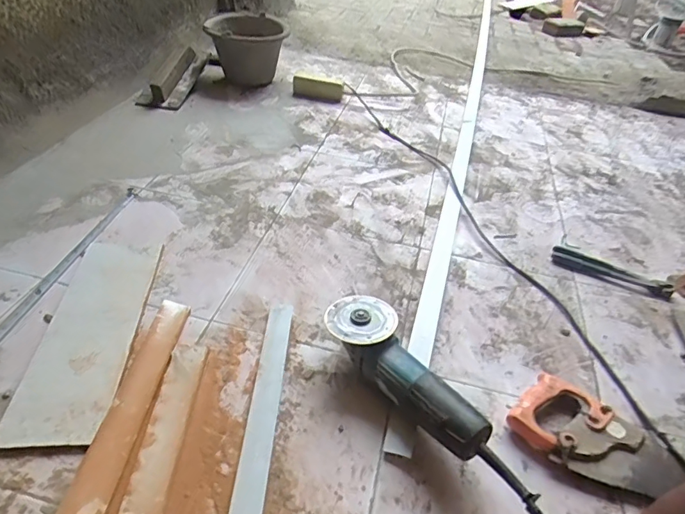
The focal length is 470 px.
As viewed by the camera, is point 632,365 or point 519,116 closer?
point 632,365

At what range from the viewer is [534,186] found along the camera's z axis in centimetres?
119.0

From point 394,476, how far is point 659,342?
0.535 metres

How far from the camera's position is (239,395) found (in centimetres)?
66.2

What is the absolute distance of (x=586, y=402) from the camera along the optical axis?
0.669 metres

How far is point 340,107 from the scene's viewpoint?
143.6cm

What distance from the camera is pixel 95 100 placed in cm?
121.8

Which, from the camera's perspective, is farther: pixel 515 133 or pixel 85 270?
pixel 515 133

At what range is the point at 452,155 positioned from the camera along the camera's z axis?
1.279 meters

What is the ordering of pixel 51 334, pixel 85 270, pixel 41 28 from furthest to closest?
pixel 41 28, pixel 85 270, pixel 51 334

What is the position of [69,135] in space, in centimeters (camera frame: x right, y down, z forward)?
(-66.2, -29.4, 114.7)

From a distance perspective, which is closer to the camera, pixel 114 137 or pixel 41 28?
pixel 41 28

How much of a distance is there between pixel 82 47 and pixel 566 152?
50.92 inches

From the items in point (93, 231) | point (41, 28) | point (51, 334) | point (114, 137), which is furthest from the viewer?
point (114, 137)

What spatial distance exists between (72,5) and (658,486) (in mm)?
1410

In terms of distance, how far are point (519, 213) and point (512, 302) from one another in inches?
12.15

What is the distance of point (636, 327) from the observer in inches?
32.58

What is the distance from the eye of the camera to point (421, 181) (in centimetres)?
114.7

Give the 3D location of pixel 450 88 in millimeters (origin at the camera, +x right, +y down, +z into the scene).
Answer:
(380, -594, 1667)

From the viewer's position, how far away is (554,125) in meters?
1.460

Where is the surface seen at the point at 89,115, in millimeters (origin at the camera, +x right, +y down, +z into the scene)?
(-641, -358, 1201)

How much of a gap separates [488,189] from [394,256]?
1.239 ft

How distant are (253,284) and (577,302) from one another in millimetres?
591
